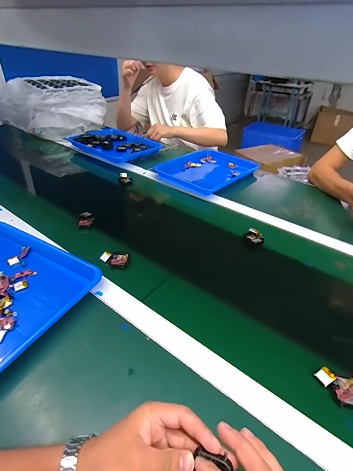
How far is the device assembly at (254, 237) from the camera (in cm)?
64.4
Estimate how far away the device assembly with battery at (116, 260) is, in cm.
56.4
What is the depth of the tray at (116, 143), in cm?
110.0
